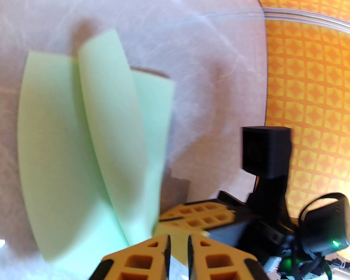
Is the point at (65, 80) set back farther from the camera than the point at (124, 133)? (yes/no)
no
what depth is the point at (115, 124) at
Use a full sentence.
In this image, the depth of the point at (115, 124) is roughly 8.5cm.
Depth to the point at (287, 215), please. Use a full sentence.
In camera coordinates, the point at (287, 215) has a depth of 13.1cm.
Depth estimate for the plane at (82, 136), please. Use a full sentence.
Along the camera's viewing axis, the plane at (82, 136) is 8.3cm out.
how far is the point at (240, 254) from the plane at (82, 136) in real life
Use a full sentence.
The distance from the plane at (82, 136) to the point at (240, 254) is 9.2cm.
